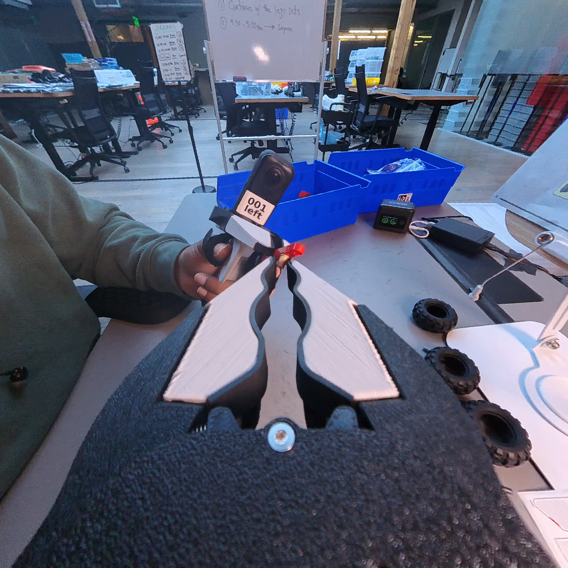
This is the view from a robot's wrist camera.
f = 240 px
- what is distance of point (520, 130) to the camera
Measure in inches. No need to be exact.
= 149
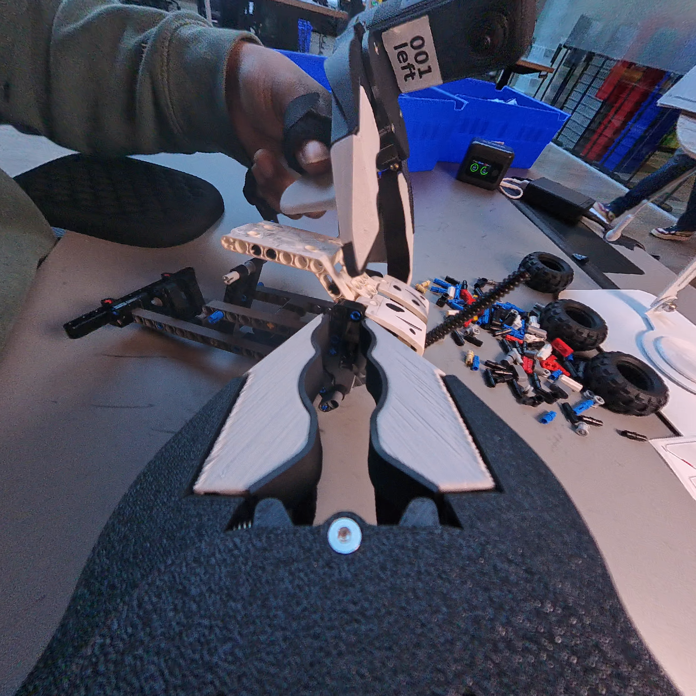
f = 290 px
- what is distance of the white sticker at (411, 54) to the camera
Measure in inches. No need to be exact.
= 7
